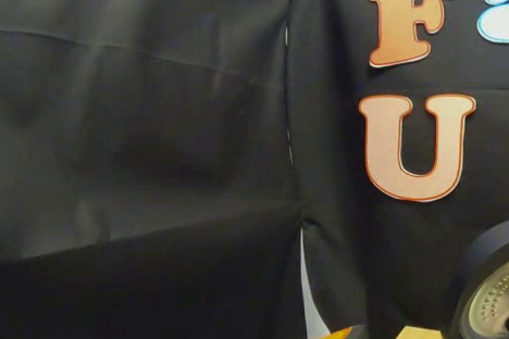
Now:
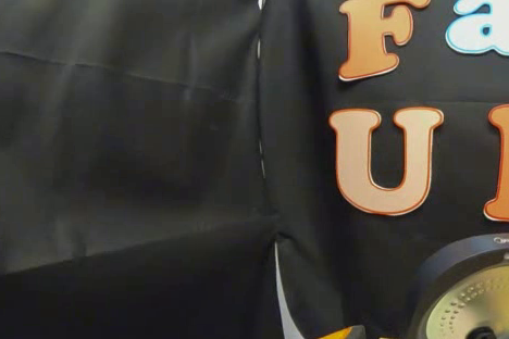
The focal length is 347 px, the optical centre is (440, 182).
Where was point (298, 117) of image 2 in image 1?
[327, 103]
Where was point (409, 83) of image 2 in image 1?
[440, 70]
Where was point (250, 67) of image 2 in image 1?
[278, 53]
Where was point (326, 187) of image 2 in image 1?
[355, 173]
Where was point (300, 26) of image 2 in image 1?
[329, 14]
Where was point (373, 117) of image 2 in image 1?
[405, 104]
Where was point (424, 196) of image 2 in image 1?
[455, 182]
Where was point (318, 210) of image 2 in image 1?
[345, 196]
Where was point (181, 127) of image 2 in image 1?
[209, 111]
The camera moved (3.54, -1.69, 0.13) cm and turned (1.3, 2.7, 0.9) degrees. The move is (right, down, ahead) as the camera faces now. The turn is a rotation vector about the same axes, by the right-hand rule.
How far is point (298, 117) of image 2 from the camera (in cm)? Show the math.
Same point in image 1: (327, 103)
Lens distortion: too large to triangulate
Depth ≈ 92.8 cm
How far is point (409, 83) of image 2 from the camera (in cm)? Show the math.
Same point in image 1: (440, 70)
Lens distortion: too large to triangulate
Depth ≈ 84.4 cm
